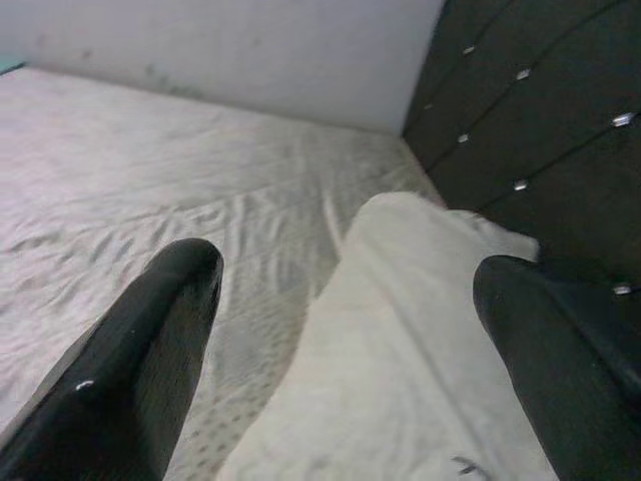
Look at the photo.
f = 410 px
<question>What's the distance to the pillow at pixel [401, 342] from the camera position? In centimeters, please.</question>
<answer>42.2 cm, roughly.</answer>
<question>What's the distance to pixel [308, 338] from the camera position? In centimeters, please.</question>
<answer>47.4 cm, roughly.</answer>
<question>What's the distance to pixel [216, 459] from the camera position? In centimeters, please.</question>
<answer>43.0 cm, roughly.</answer>
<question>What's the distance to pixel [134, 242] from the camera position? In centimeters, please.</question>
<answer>68.4 cm, roughly.</answer>
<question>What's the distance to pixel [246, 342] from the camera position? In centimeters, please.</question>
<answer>56.6 cm, roughly.</answer>
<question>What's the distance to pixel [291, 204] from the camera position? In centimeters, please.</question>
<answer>89.9 cm, roughly.</answer>
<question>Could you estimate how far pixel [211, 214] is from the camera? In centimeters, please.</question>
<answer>About 80.0 cm from the camera.</answer>
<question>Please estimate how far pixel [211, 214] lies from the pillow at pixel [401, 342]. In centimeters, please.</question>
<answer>That's roughly 50.8 cm.</answer>
